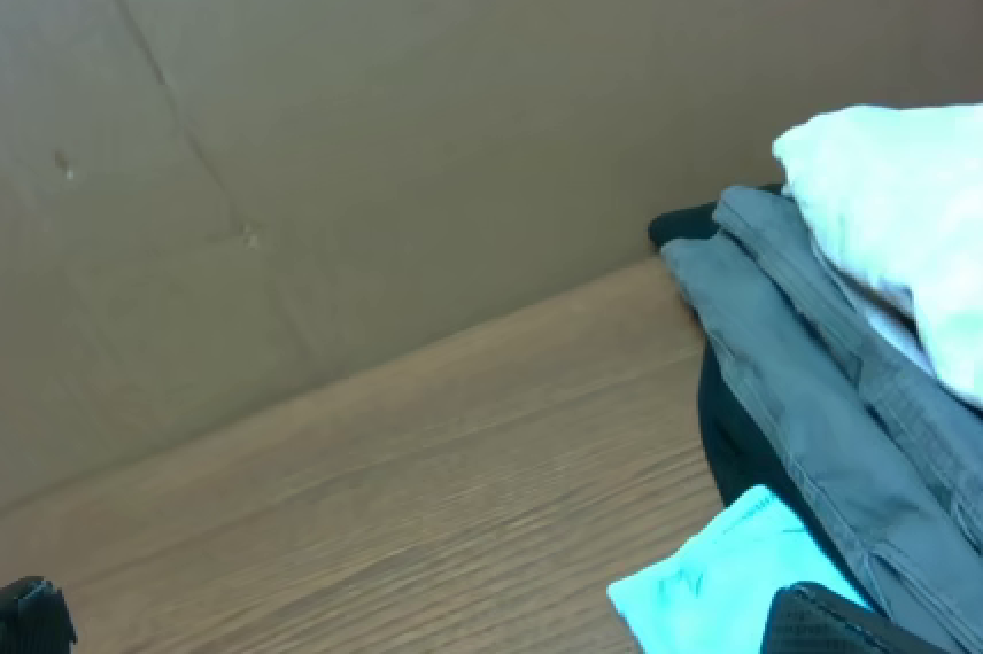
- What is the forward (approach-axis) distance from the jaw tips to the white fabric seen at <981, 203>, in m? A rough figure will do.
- 0.26 m ahead.
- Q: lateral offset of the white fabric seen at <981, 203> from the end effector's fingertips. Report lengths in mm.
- Roughly 252 mm right.
